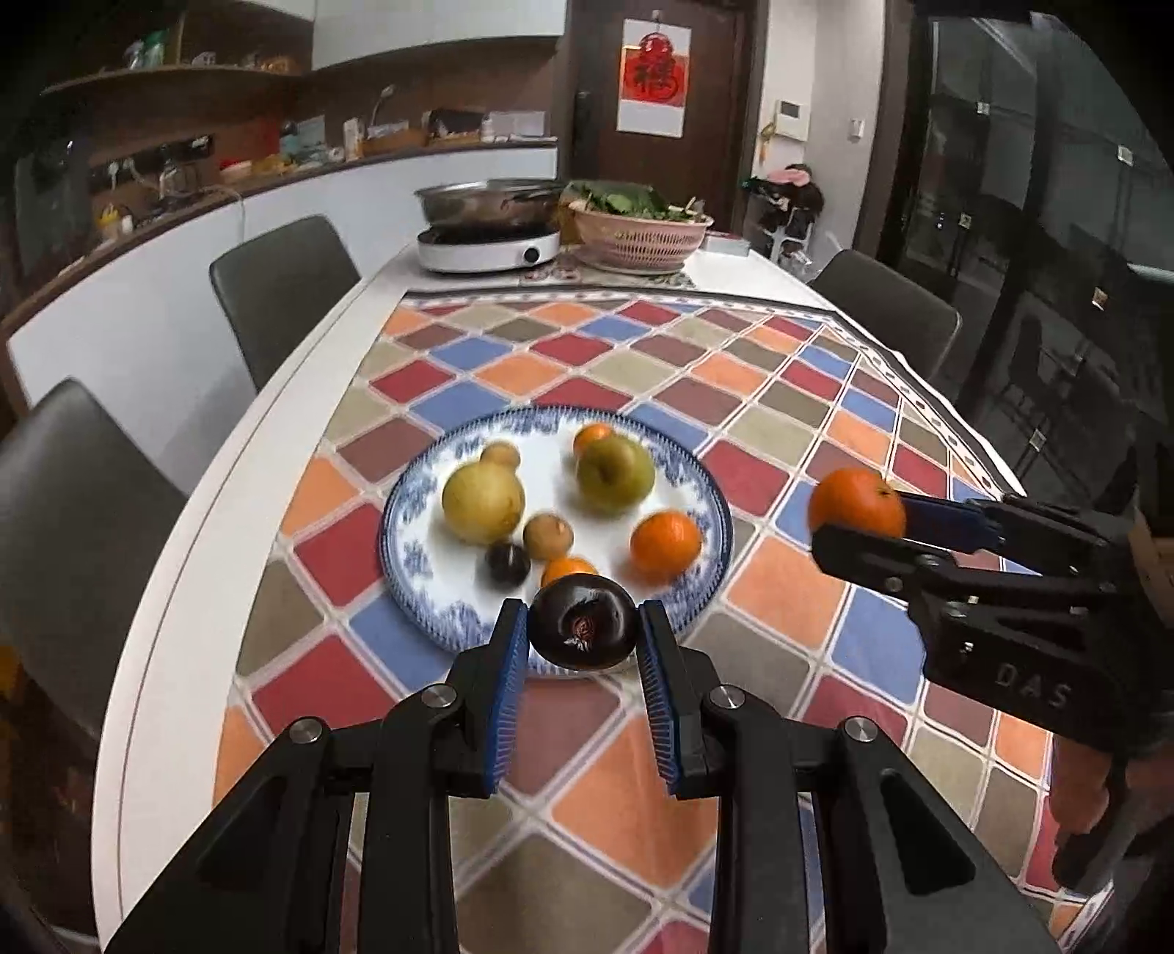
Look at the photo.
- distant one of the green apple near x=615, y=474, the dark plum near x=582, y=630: green apple
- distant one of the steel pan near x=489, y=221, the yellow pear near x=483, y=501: steel pan
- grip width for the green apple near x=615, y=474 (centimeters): 5
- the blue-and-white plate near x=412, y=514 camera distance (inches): 11
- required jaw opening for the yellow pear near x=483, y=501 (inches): 2
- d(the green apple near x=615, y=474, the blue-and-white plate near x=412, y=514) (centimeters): 13
